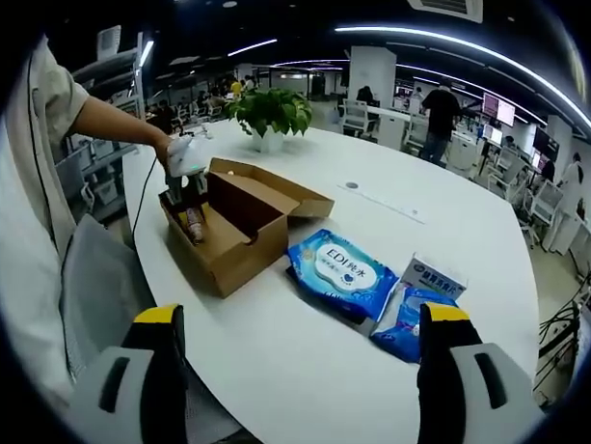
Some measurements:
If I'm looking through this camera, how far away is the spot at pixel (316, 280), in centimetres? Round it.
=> 30
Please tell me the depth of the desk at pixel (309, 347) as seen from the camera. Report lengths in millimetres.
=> 244
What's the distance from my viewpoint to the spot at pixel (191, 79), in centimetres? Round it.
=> 455
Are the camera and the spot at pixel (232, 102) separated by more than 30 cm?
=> yes
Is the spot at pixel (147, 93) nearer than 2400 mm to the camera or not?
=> no
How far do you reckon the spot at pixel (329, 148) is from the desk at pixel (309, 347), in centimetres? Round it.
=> 87
